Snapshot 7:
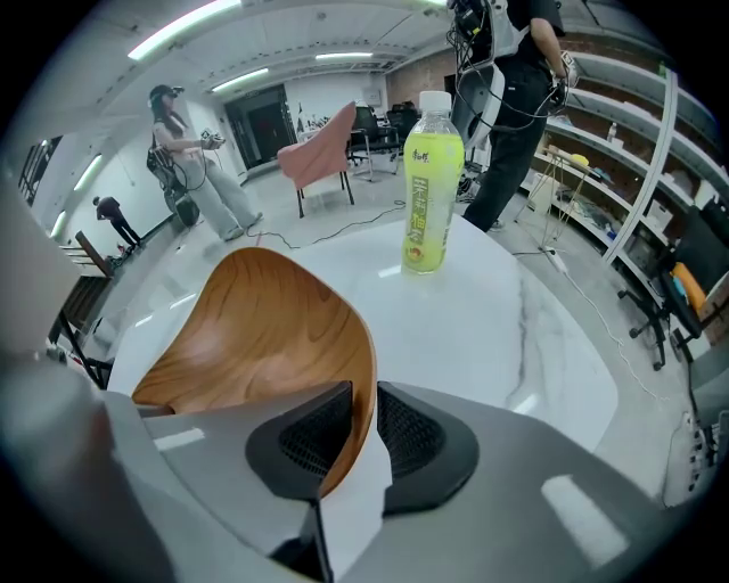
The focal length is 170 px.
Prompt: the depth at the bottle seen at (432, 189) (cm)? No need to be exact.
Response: 15 cm.

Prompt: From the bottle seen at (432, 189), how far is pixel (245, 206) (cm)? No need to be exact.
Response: 188 cm.

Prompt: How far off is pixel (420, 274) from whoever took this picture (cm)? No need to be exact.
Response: 25 cm.

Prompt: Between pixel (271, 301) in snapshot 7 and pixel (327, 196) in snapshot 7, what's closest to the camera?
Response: Pixel (271, 301) in snapshot 7.

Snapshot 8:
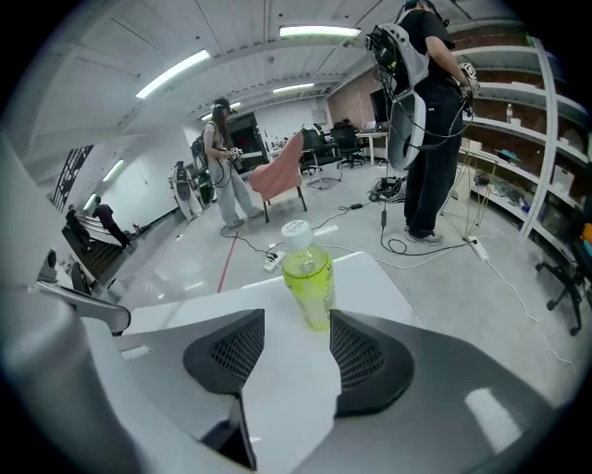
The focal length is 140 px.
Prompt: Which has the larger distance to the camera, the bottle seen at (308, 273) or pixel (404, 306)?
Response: Pixel (404, 306).

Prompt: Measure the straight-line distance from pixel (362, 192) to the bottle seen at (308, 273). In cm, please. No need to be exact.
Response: 194 cm.

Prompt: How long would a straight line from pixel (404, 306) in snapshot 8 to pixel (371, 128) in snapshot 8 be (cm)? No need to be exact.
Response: 417 cm.

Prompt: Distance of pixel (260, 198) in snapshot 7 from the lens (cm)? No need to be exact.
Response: 217 cm.

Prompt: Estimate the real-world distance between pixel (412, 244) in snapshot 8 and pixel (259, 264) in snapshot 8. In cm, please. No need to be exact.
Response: 117 cm.

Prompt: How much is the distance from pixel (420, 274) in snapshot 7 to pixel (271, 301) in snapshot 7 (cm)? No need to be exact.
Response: 20 cm.

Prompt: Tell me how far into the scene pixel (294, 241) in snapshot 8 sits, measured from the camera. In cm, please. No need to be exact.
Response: 13 cm.

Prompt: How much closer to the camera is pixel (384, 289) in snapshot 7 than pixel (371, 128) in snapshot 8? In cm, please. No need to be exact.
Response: 241 cm.

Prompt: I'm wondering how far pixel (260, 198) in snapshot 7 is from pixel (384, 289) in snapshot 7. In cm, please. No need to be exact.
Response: 293 cm.

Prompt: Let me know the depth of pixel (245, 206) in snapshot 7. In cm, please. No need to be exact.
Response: 135 cm.

